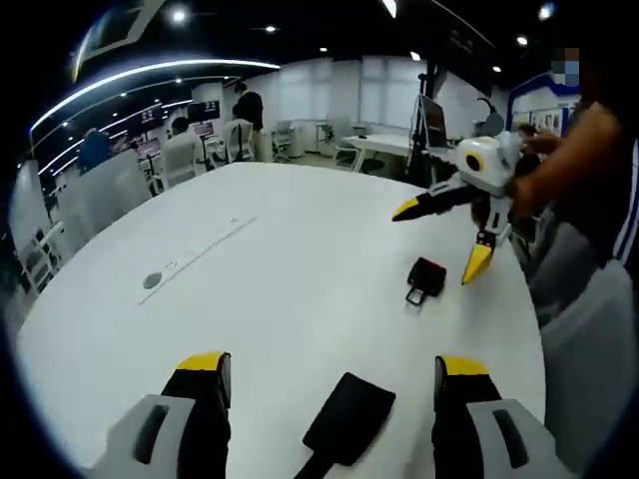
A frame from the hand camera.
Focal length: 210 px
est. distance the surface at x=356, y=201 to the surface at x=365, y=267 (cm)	26.3
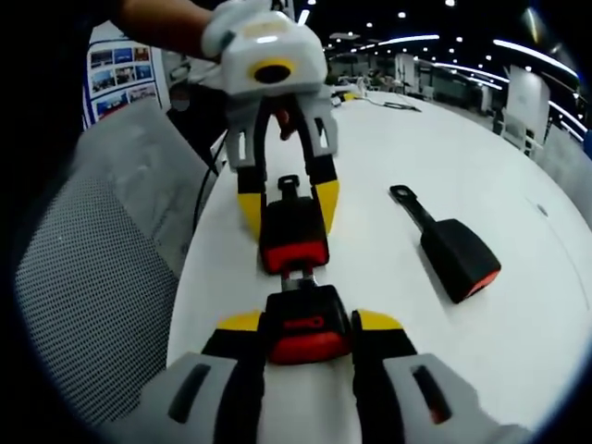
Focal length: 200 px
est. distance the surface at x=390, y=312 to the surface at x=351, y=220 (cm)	9.9
